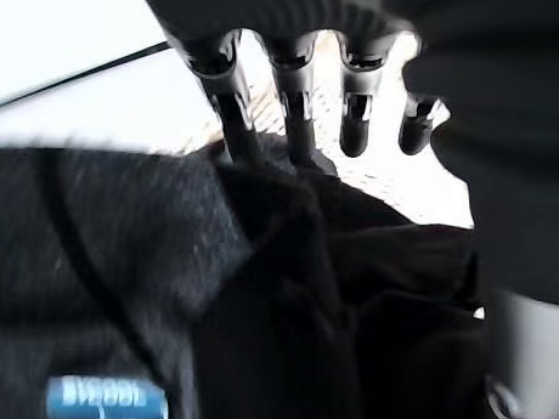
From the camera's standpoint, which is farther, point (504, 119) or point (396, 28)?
point (396, 28)

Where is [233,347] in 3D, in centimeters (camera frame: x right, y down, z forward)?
(-1.5, 4.5, 12.1)

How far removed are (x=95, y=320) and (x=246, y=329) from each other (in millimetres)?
61

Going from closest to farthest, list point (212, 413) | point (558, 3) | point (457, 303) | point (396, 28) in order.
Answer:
point (558, 3)
point (396, 28)
point (212, 413)
point (457, 303)

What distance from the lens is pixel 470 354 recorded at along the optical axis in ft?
0.399

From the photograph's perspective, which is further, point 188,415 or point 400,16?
point 188,415

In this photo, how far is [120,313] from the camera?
0.464ft

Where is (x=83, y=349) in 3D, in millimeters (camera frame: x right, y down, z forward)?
(-73, 53, 143)

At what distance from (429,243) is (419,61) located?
12.1 cm

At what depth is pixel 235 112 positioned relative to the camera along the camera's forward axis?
0.137 meters

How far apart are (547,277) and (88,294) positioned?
14.6 centimetres

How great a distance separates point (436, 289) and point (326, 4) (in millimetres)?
117

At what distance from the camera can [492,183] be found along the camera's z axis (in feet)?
0.204

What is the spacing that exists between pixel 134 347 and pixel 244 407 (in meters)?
0.051

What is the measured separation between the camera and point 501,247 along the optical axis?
6.7cm

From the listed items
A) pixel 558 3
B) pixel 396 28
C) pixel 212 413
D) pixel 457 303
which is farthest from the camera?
pixel 457 303

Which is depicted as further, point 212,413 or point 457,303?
point 457,303

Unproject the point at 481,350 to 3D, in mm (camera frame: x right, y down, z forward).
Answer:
(69, 48, 122)

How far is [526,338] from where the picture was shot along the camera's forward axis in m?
0.074

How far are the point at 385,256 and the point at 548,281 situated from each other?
102 millimetres

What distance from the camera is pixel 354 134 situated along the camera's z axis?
0.536ft

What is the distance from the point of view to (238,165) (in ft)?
0.464

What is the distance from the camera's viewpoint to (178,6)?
0.087m
